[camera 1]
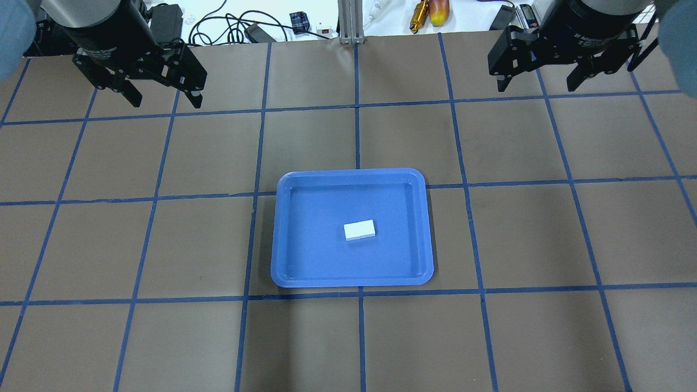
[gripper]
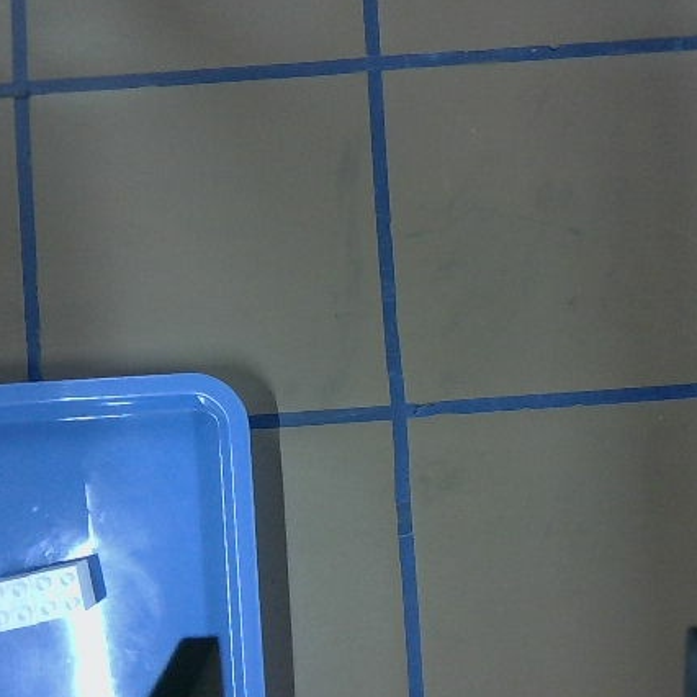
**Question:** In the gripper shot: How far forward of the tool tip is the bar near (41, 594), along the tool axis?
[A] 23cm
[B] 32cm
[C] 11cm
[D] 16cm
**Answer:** B

